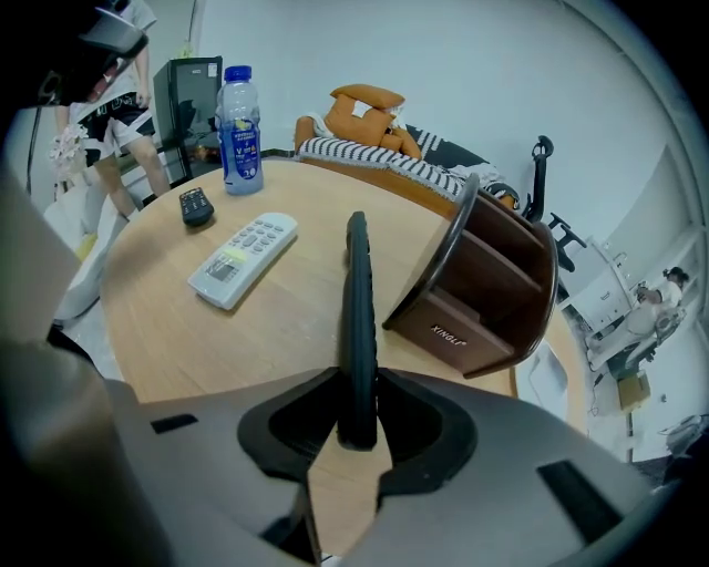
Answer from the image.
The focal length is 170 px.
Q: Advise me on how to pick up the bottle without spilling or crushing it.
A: Grip its middle gently, keep upright.
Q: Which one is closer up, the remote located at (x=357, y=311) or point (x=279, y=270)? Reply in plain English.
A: The remote located at (x=357, y=311) sits closer.
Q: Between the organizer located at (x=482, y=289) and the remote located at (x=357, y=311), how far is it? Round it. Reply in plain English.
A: Looks like 11 cm.
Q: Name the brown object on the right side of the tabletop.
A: A desktop organizer with compartments.
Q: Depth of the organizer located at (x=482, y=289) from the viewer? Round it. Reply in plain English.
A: Depth: 12 cm.
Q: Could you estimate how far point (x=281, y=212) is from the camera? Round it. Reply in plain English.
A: Around 22 cm.
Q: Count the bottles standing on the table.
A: There is one bottle on the table.
